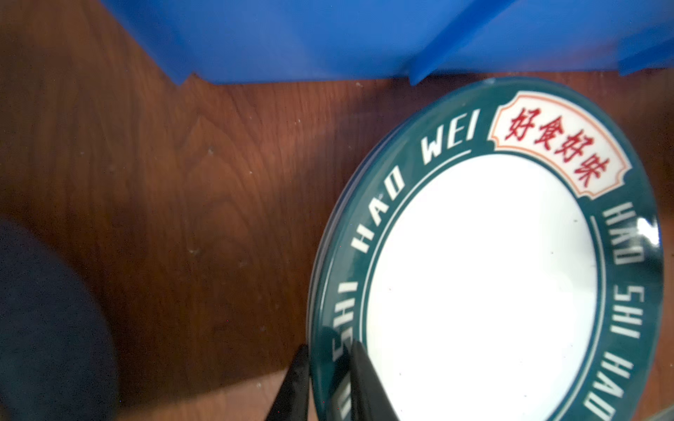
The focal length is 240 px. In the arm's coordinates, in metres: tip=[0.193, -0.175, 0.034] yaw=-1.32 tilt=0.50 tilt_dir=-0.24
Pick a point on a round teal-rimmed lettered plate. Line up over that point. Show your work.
Round teal-rimmed lettered plate: at (488, 266)
Where the gripper would land: (329, 355)
Error right in the picture ≈ 0.090 m
Error up in the picture ≈ 0.025 m
Picture right, in the arm's axes = (cos(yaw), sin(yaw)) = (cos(-1.32), sin(-1.32)) = (0.248, -0.969)
Picture up, in the arm's axes = (-sin(yaw), cos(yaw)) = (0.969, 0.248)
Move = error right × picture right + error up × picture up = 0.090 × (0.248, -0.969) + 0.025 × (0.969, 0.248) = (0.047, -0.081) m
Target = tip + move = (0.193, -0.175) + (0.047, -0.081) = (0.240, -0.256) m
Distance to move = √(0.047² + (-0.081)²) = 0.094 m
Lined up before moving (within 0.02 m)? 0.094 ≥ 0.02, so no
